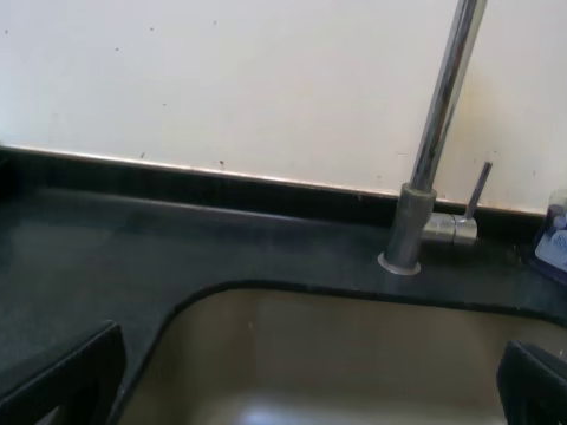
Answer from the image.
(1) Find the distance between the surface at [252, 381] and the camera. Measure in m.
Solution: Around 0.426 m
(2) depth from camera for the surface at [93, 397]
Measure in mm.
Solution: Around 87 mm
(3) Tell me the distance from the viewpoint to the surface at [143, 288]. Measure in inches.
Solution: Around 14.4 in
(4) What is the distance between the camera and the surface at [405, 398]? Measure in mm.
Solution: Around 443 mm
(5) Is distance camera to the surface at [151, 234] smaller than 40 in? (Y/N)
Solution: Y
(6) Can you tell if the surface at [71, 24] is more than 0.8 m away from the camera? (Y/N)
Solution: N
